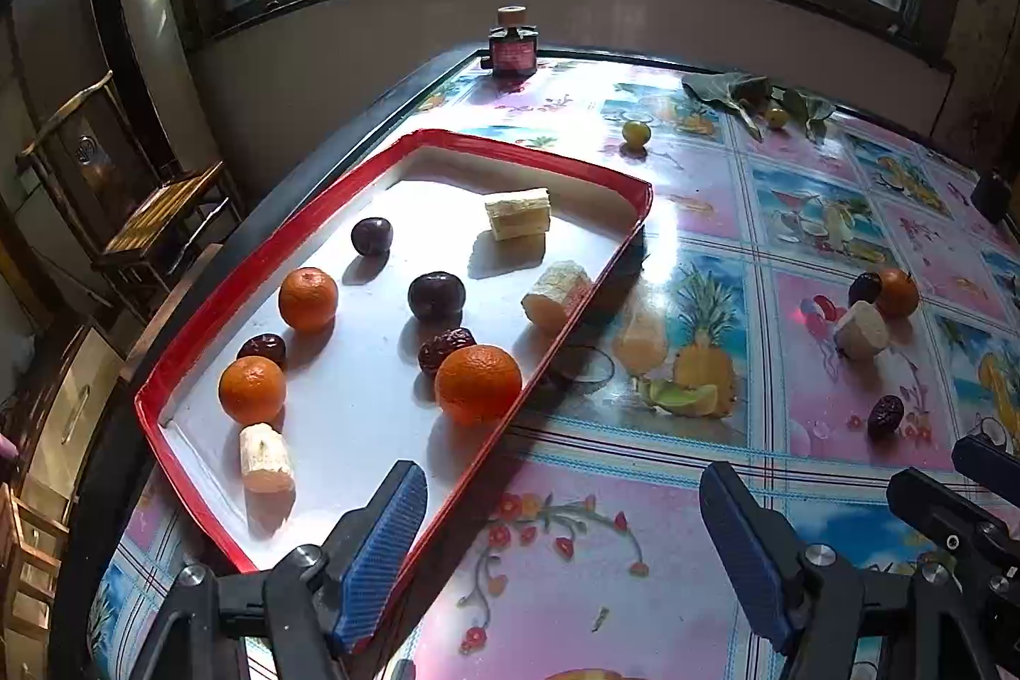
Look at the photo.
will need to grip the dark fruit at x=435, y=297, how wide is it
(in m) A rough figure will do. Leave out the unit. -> 0.03
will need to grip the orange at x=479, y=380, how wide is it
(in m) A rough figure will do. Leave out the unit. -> 0.04
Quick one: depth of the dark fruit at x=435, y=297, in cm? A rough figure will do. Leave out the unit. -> 21
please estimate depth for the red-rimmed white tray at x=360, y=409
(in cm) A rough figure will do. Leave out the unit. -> 19
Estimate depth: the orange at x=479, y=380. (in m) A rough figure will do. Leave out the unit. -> 0.17
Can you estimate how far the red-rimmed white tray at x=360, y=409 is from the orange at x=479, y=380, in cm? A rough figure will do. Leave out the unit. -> 7
